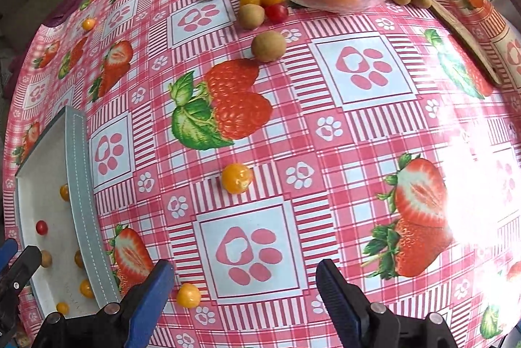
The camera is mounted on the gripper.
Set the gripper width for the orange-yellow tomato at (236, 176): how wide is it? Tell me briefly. About 2.0 cm across.
